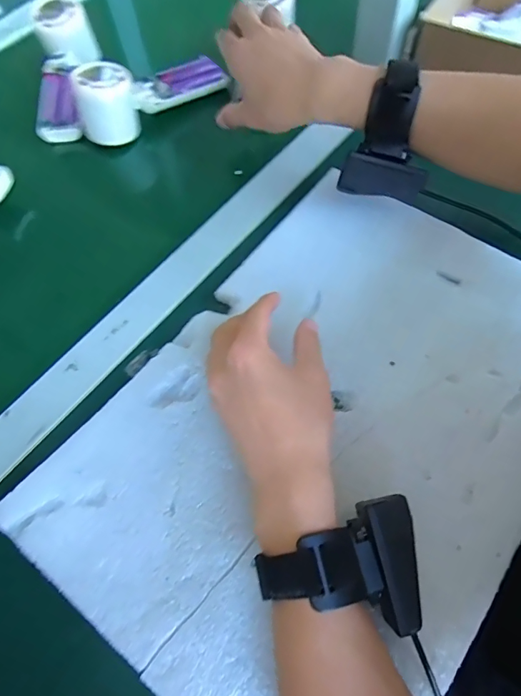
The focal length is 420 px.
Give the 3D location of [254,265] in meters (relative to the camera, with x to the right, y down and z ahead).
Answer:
(-0.004, -0.071, 0.370)

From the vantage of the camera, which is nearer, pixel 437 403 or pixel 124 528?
pixel 124 528

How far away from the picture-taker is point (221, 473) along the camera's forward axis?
0.948 ft

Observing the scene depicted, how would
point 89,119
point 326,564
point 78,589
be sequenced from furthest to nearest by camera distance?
point 89,119
point 78,589
point 326,564

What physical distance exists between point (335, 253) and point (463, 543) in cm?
24.5

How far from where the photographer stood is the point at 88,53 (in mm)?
513

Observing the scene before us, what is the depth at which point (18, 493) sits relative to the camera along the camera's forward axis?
0.277 meters

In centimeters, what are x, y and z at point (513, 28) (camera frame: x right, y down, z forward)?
(28.5, -35.6, 49.4)

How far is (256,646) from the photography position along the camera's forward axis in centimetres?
23.8

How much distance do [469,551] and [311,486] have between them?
12.1 centimetres

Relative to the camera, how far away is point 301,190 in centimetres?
40.6

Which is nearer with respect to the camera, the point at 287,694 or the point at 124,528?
the point at 287,694

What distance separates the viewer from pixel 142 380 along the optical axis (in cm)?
32.3

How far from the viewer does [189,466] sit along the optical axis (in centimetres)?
29.2

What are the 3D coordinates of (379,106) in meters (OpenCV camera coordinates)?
(0.090, -0.181, 0.331)

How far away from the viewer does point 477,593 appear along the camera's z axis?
244mm

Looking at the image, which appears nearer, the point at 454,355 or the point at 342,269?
the point at 454,355

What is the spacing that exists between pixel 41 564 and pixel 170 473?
0.095 meters

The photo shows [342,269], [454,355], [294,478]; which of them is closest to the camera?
[294,478]

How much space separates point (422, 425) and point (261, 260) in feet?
0.625

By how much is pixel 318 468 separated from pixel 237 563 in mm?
91

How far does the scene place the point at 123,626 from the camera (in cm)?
24.3

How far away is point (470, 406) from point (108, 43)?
0.754 metres
